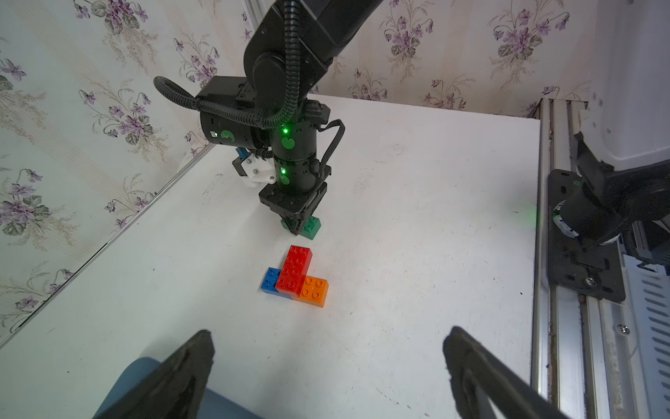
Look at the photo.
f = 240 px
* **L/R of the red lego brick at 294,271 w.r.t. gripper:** left
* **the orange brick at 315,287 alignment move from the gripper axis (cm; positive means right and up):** [-2.3, -16.0]
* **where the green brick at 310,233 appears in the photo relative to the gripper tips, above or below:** above
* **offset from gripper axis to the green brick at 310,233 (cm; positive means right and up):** [-3.4, -12.6]
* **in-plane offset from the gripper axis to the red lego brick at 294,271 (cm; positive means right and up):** [-5.2, -14.0]
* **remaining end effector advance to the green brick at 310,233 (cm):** 26.7
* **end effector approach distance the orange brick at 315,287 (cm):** 18.9
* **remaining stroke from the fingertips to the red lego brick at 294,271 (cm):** 19.7
